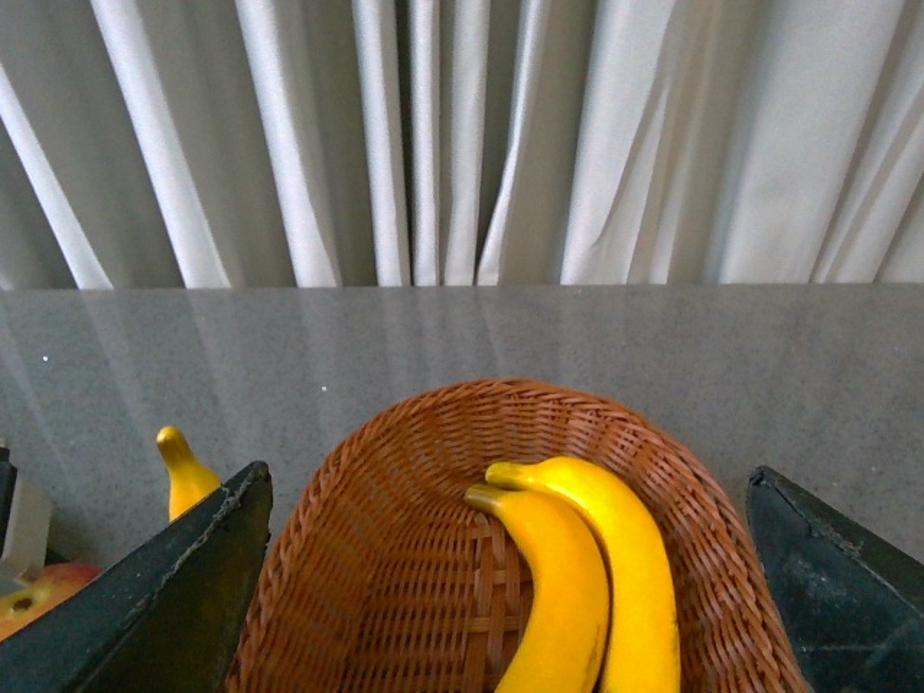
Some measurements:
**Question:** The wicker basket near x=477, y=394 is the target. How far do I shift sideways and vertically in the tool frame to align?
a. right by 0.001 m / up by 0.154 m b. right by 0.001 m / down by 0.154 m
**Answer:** b.

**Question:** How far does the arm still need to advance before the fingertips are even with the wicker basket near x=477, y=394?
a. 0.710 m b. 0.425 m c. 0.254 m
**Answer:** c.

